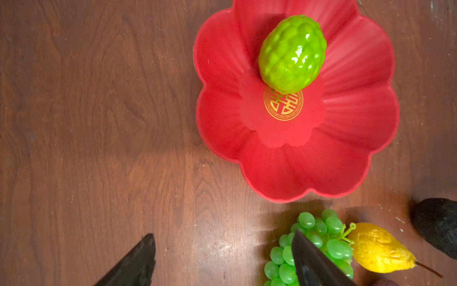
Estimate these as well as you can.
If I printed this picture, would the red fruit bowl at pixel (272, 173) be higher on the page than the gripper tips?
yes

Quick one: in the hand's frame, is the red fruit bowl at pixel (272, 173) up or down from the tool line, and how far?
down: 1.1 in

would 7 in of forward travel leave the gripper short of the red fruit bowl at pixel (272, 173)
no

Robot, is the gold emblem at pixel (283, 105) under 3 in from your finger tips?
no

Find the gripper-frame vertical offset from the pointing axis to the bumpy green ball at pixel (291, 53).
up: 3.7 in

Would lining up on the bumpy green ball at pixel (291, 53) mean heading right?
yes

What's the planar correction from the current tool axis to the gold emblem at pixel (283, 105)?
right: 3.4 in / up: 1.3 in

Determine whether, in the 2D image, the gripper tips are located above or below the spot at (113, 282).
above

